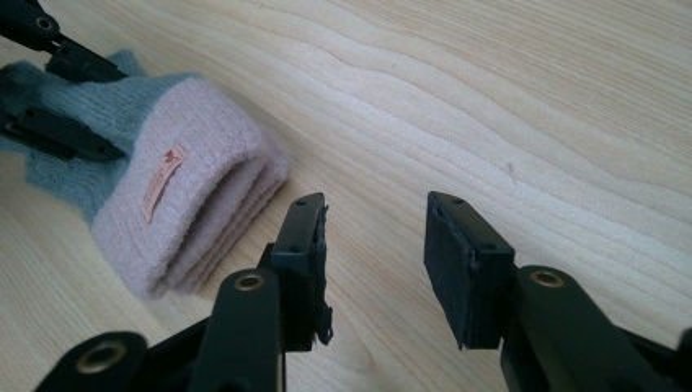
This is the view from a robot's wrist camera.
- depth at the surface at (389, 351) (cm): 14
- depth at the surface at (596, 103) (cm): 16
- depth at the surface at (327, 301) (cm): 15
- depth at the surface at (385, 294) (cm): 15
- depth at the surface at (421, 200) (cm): 16
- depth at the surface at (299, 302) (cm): 7
